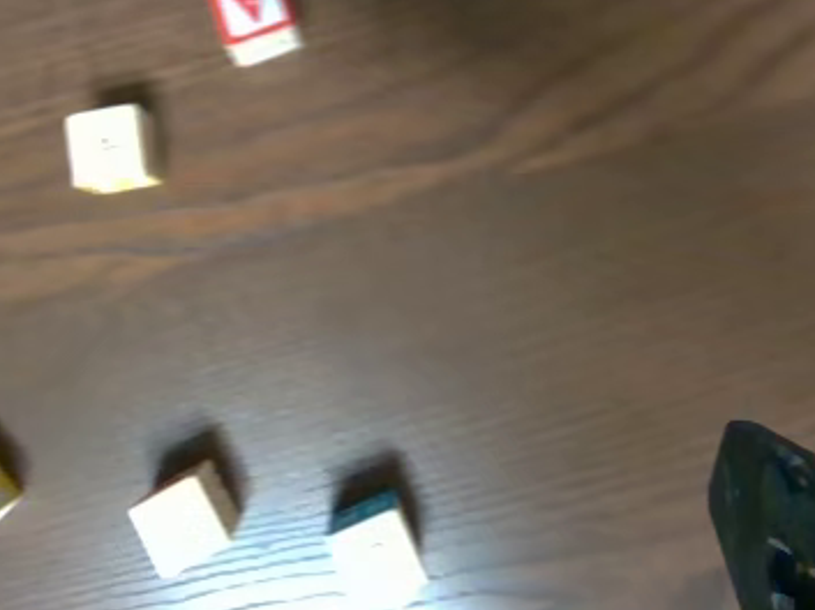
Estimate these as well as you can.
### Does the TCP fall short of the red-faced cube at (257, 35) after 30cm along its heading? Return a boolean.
false

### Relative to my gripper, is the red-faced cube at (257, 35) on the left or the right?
left

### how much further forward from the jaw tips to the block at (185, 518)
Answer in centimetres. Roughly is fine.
15cm.

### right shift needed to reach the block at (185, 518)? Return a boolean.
false

